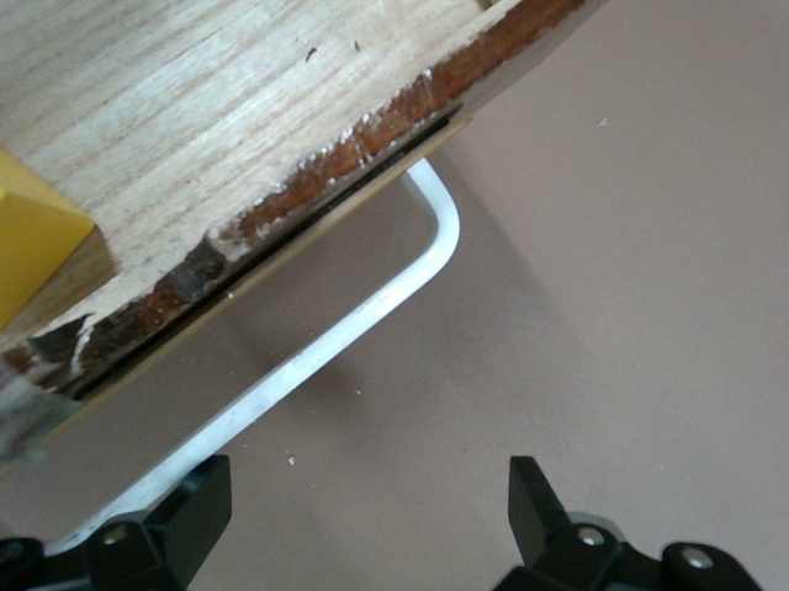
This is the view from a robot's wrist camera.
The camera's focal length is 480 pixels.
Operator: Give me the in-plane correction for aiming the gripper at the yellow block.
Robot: Left by 0.083 meters / up by 0.085 meters
